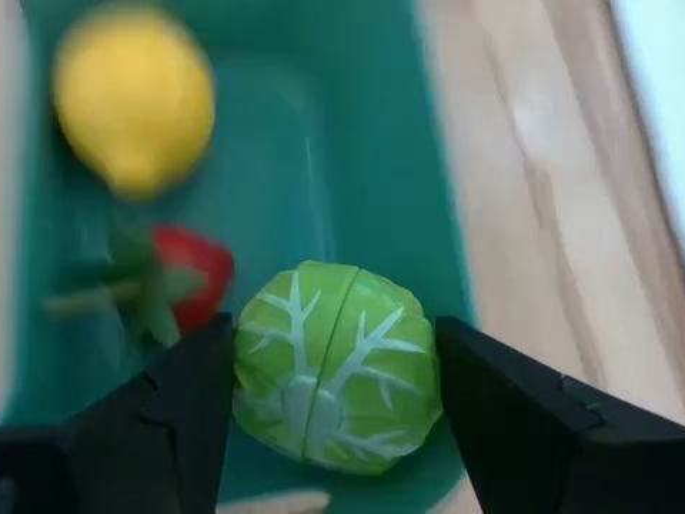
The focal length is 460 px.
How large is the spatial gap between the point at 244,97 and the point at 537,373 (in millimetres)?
141

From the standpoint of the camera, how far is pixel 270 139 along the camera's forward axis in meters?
0.173

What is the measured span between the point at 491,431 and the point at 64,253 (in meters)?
0.131

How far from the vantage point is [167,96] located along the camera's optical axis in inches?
4.94

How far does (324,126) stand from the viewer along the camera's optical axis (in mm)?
175

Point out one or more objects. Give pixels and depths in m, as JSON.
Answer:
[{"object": "tupperware", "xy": [257, 143], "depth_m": 0.171}]

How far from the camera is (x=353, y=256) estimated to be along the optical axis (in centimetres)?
16.4

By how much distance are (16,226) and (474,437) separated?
0.470 feet

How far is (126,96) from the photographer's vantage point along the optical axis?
0.391 feet

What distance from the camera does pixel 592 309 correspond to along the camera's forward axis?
8.18 inches

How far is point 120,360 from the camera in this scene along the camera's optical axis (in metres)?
0.135

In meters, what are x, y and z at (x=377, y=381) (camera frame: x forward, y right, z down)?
(0.091, 0.007, 0.024)

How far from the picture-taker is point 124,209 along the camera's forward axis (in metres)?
0.148

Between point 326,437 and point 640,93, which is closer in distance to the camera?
point 326,437

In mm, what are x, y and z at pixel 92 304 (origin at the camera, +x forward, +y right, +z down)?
(129, -74, 14)

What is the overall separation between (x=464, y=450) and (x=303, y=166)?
4.55 inches

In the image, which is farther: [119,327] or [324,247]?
[324,247]

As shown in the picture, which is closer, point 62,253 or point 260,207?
point 62,253
